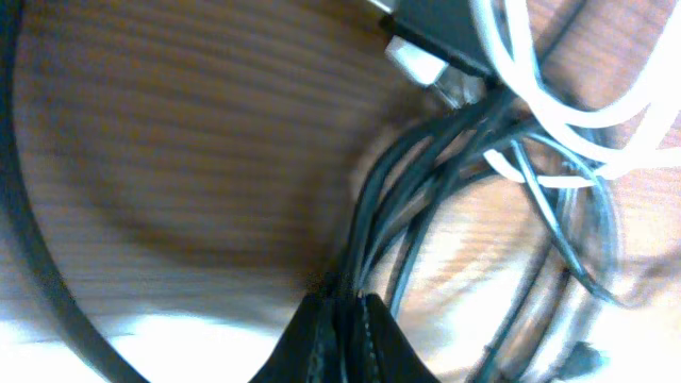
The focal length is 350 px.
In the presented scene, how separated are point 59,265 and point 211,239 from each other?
0.097ft

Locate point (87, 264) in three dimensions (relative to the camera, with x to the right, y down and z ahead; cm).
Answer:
(-5.4, 1.6, 7.3)

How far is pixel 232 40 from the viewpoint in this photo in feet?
0.23

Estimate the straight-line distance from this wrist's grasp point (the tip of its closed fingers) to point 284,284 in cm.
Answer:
1.7

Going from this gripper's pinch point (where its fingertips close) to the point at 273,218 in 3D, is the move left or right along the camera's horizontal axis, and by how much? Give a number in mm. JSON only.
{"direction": "left", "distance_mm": 17}

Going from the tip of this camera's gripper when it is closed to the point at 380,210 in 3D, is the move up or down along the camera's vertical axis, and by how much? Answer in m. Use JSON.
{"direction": "up", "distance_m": 0.029}

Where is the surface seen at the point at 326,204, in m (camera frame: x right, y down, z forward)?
(-0.005, 0.004, 0.095)

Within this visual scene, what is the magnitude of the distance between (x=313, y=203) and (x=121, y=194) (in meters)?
0.04

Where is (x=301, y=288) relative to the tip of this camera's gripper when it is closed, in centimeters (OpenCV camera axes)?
(-1.1, -0.5, 0.5)

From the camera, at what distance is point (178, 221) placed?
3.12 inches

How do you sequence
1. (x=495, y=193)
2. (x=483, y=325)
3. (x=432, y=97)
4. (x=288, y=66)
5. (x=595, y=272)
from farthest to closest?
(x=595, y=272), (x=483, y=325), (x=495, y=193), (x=432, y=97), (x=288, y=66)

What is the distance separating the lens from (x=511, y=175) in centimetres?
12.7

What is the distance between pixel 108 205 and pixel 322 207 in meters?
0.05

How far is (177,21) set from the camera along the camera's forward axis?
0.07 meters

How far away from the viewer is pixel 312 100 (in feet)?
0.27

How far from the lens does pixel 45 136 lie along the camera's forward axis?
0.06 m

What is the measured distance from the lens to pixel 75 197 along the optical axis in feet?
0.22

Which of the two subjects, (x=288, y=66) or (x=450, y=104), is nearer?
(x=288, y=66)

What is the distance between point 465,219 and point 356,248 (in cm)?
5.0

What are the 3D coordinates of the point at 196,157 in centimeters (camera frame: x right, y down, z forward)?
(-3.2, -0.7, 7.6)

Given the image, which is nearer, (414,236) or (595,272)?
(414,236)

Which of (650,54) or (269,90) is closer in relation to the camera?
(269,90)

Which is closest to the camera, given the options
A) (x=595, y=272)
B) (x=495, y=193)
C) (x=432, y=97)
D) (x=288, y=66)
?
(x=288, y=66)

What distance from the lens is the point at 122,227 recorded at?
7.4 cm

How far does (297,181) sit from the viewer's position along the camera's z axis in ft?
0.29

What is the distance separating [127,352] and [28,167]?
50 millimetres

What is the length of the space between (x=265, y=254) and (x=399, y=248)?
0.05m
